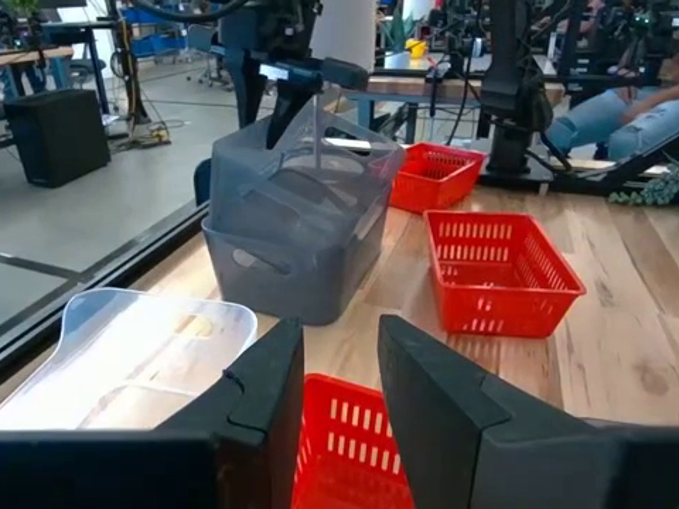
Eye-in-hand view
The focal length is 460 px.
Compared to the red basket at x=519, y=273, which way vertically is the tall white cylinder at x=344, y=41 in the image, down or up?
up
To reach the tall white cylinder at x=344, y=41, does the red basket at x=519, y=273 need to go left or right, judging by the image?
left
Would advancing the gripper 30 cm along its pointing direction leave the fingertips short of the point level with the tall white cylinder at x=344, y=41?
yes
